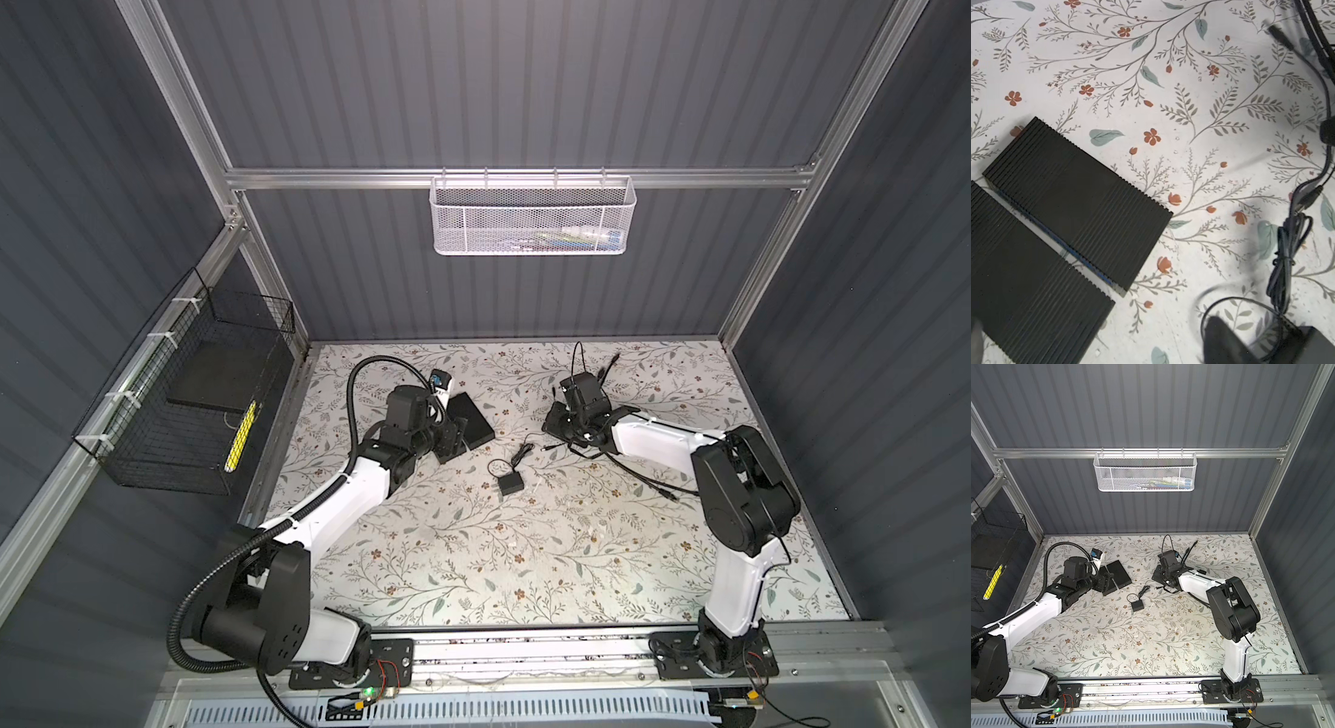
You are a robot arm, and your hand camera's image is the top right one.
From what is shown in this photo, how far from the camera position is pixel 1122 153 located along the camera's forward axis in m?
0.29

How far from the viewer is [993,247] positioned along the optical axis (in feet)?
0.70

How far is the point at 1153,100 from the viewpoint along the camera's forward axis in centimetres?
32.1

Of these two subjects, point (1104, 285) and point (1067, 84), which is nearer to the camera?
point (1104, 285)

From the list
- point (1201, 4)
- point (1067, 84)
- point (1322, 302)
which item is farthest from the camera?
point (1201, 4)

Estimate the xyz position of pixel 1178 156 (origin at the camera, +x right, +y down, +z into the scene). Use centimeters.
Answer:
(2.1, -2.3, 30.2)

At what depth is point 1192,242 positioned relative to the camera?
273 millimetres

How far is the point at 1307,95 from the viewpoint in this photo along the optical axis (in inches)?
14.13

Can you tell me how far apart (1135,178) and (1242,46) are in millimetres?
201

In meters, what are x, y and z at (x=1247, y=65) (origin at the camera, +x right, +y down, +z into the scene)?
(0.099, -0.120, 0.361)

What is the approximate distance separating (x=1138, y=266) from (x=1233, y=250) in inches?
3.46

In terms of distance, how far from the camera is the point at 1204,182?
297mm

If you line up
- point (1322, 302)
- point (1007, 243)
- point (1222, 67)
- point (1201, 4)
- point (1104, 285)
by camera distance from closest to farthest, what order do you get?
point (1007, 243) < point (1104, 285) < point (1322, 302) < point (1222, 67) < point (1201, 4)

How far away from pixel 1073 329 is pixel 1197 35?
1.022 feet

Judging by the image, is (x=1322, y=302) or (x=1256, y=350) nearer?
(x=1256, y=350)

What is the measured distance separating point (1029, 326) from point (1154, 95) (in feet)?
0.74

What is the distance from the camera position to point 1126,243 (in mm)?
235

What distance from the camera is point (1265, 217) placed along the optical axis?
0.29 metres

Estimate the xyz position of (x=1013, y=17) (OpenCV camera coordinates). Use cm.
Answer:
(-16.2, -17.9, 33.2)

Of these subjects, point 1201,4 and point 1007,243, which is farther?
point 1201,4

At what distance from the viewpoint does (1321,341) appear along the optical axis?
0.24 metres

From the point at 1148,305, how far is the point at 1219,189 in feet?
0.37

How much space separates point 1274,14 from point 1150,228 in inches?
12.23
